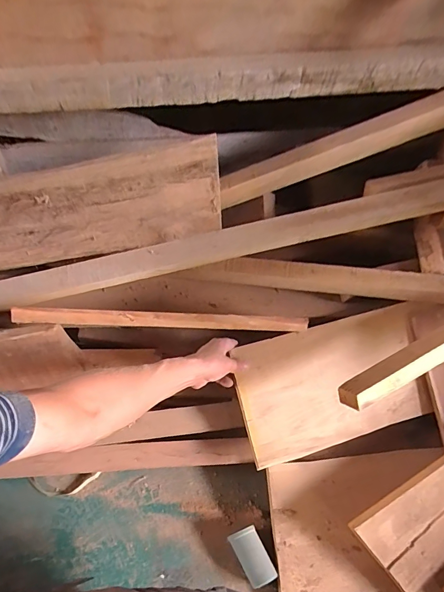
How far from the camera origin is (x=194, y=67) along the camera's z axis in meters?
0.672

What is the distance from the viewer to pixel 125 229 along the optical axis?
0.689 metres

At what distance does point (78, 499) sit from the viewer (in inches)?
26.12

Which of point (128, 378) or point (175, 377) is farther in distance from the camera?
point (175, 377)

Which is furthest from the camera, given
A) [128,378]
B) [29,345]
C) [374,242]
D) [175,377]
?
[374,242]

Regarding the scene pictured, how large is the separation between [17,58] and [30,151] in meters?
0.237

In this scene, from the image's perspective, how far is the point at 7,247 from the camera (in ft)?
2.217

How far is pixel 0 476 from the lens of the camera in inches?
25.94

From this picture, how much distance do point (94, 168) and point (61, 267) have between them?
174 mm

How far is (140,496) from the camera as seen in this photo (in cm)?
68.6

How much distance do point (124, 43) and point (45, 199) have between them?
23.9cm

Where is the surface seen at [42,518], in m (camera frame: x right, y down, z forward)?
(-0.369, 0.455, 0.629)

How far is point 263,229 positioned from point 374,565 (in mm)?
660

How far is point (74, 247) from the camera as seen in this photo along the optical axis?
27.67 inches

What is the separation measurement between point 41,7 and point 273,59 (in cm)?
32.5

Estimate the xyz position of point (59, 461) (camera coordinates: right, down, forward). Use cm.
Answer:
(-33.5, 34.4, 66.9)

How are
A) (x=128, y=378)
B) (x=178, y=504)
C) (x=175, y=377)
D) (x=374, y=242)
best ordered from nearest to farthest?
(x=128, y=378) → (x=175, y=377) → (x=178, y=504) → (x=374, y=242)

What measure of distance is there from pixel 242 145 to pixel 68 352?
548mm

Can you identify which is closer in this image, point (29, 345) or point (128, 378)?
point (128, 378)

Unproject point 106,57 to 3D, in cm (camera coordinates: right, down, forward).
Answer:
(-17.0, -30.2, 63.1)

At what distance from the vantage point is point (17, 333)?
1.978ft

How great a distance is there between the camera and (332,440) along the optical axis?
2.261 ft

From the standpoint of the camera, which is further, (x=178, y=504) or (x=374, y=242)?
(x=374, y=242)
